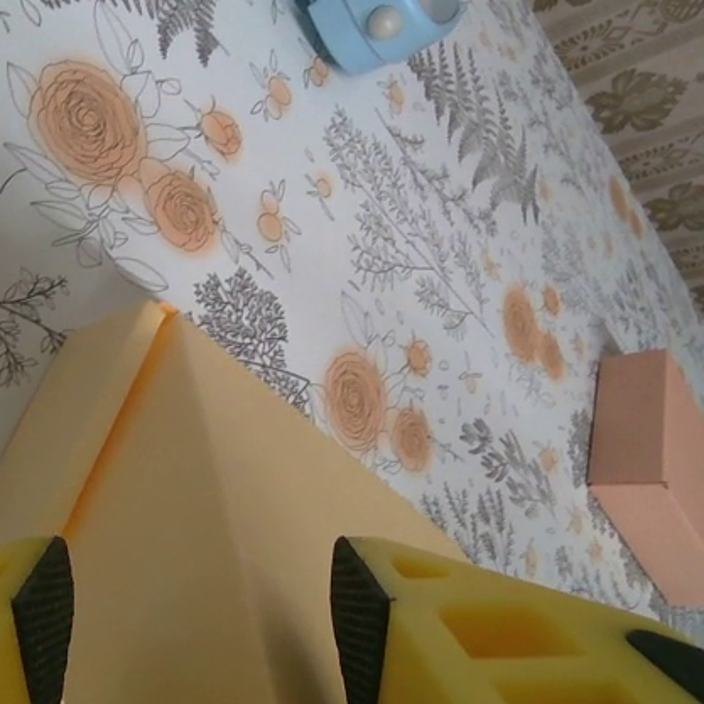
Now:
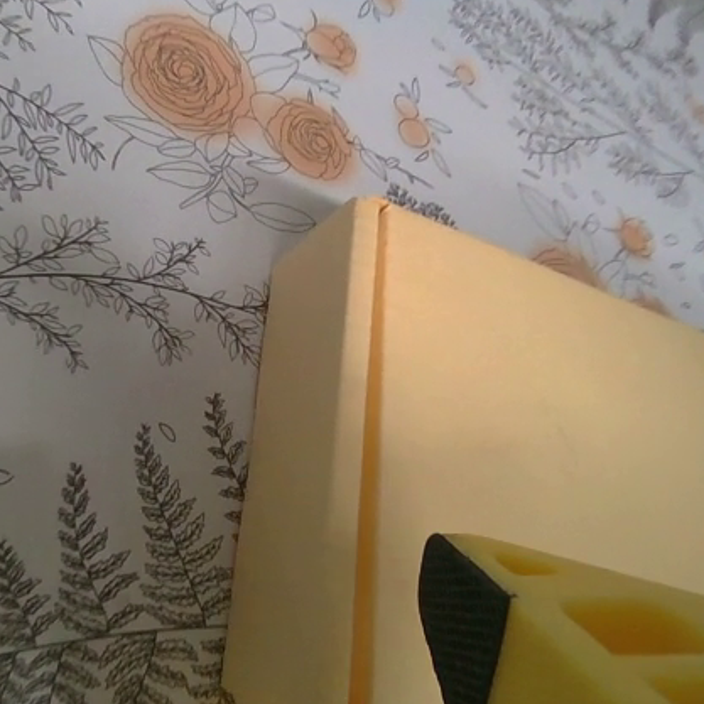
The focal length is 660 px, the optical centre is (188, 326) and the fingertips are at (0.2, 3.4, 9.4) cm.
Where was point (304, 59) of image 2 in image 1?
[195, 138]
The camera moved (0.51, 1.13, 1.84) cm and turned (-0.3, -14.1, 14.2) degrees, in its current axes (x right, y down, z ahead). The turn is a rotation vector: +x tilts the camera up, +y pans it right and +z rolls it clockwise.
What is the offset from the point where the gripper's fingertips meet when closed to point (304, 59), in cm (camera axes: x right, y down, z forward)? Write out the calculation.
Same point in image 1: (195, 138)
Lens distortion: small
With the camera's turn undone = (195, 138) rotated by (0.3, 14.1, -14.2) degrees = (311, 113)
Shift in y = 113 − 59 = 54 px
Pixels from centre = 113 − 326 = -213 px
Depth = (focal length × move down − pixels from centre × move ahead) ÷ shift = (660 × 1.13 − (-213) × 1.84) ÷ 54 = (745.8 − (-391.92)) ÷ 54 = 1137.72 ÷ 54 = 21.1 cm
Right of the camera = (x − centre x) × depth ÷ focal length = (304 − 188) × 21.1 ÷ 660 = 3.7 cm
Down from the camera = (y − centre y) × depth ÷ focal length = (59 − 326) × 21.1 ÷ 660 = -8.5 cm
Offset = (right, down, depth) − fingertips = (3.7, -8.5, 21.1) − (0.2, 3.4, 9.4) = (3.5, -11.9, 11.7) cm
Between the fingers? no
